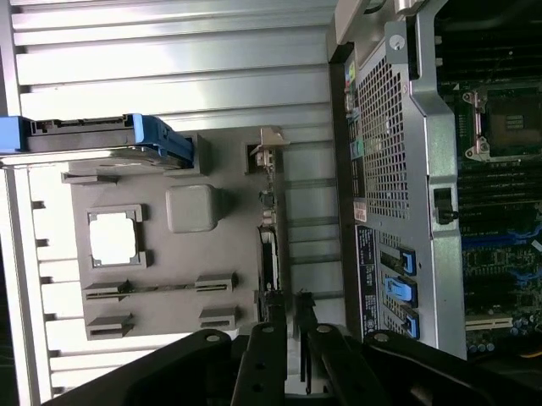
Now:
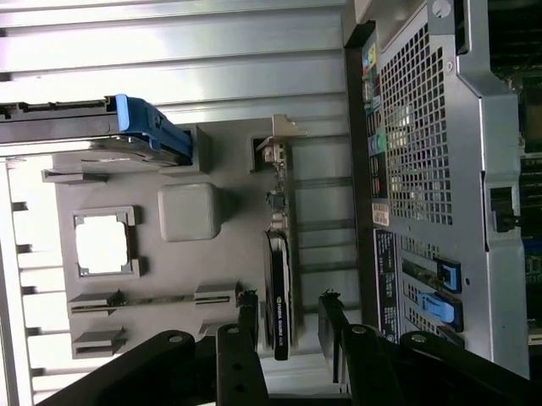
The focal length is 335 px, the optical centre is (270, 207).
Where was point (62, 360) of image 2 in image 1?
[76, 343]
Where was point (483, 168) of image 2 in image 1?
[427, 173]
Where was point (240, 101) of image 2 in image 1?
[237, 111]
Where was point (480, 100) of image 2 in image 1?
[425, 118]
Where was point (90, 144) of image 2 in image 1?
[110, 153]
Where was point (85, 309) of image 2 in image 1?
[98, 296]
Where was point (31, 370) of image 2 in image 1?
[49, 352]
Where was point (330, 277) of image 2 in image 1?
[317, 268]
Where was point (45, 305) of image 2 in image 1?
[61, 293]
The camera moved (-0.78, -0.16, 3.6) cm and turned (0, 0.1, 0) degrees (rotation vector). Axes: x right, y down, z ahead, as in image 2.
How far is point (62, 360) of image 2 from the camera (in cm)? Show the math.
In image 1: (76, 343)
Lens distortion: small
With the camera's turn undone = (76, 343) rotated by (0, -0.1, 0) degrees = (75, 343)
Parallax in y = 343 - 360 = -17 px
Pixels from centre = 343 - 207 = 136 px
Depth = (focal length × move down - pixels from centre × move ahead) / parallax = (335 × (-0.16) - 136 × 3.6) / (-17) = (-53.6 - 489.6) / (-17) = -543.2 / (-17) = 32.0 cm
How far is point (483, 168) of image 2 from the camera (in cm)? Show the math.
In image 1: (427, 173)
Lens distortion: small
With the camera's turn undone = (427, 173) rotated by (0, -0.1, 0) degrees = (426, 173)
Parallax in x = 426 - 483 = -57 px
Pixels from centre = 426 - 270 = 156 px
Depth = (focal length × move right - pixels from centre × move ahead) / parallax = (335 × (-0.78) - 156 × 3.6) / (-57) = (-261.3 - 561.6) / (-57) = -822.9 / (-57) = 14.4 cm
